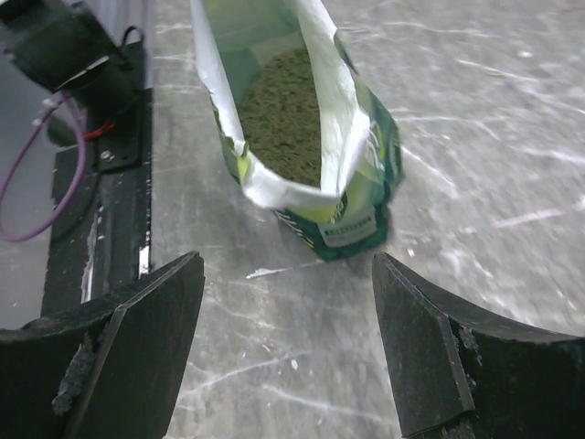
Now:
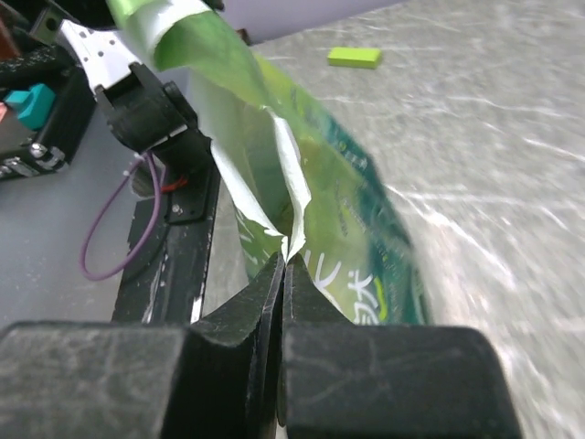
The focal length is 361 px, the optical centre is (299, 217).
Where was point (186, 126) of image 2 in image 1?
[106, 58]
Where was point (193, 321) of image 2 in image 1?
[140, 272]
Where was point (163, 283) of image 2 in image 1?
[101, 236]
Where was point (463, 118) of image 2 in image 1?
[400, 42]
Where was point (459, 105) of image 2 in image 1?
[394, 30]
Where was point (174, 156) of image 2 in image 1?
[95, 97]
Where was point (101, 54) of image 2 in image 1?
out of view
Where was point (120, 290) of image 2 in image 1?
[50, 249]
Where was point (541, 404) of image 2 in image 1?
[485, 292]
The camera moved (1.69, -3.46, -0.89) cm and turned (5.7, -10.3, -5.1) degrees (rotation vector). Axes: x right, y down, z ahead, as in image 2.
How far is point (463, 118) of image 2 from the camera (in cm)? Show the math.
Match in image 1: (400, 42)
Lens distortion: small
With the camera's turn undone = (400, 42) rotated by (-5.7, 10.3, 5.1) degrees = (483, 86)
Shift in y = 86 - 118 = -32 px
Pixels from centre = 86 - 217 = -131 px
Depth = (focal length · move down - pixels from centre · move ahead) / shift = (361 · (-3.46) - (-131) · (-0.89)) / (-32) = (-1249.06 - 116.59) / (-32) = -1365.65 / (-32) = 42.7 cm
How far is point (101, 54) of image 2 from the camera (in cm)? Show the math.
Match in image 1: out of view, so can't triangulate
Depth ≈ 39.4 cm
